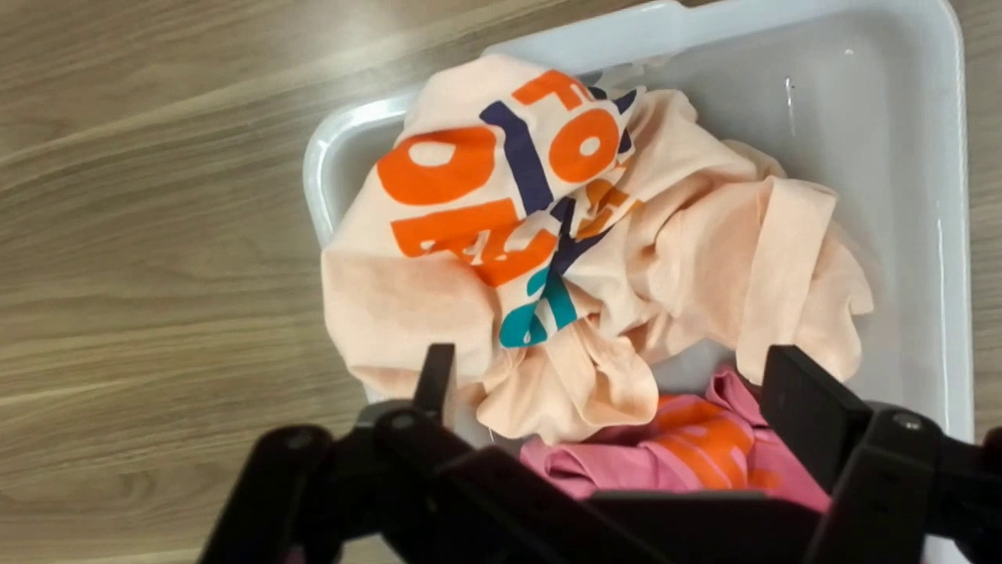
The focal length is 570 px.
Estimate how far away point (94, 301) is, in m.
0.429
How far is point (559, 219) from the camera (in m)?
0.259
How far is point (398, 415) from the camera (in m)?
0.115
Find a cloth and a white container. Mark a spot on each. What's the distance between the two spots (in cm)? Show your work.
Cloth: pixel (568, 237), depth ≈ 27.1 cm
White container: pixel (819, 79), depth ≈ 30.1 cm
Difference in the image plane ≈ 15.9 cm
Depth difference = 30.1 - 27.1 = 3.0 cm
Distance = √(difference in the image plane² + depth difference²) = √(15.9² + 3.0²) = 16.2 cm
